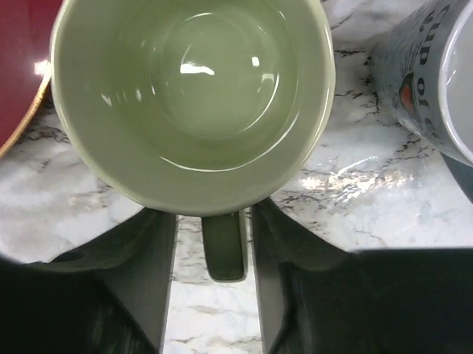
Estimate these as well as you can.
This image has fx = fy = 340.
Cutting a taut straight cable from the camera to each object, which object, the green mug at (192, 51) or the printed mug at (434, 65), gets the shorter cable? the printed mug
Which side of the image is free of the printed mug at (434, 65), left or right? left
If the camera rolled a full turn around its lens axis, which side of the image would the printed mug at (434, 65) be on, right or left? right
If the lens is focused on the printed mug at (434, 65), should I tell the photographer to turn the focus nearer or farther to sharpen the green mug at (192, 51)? farther
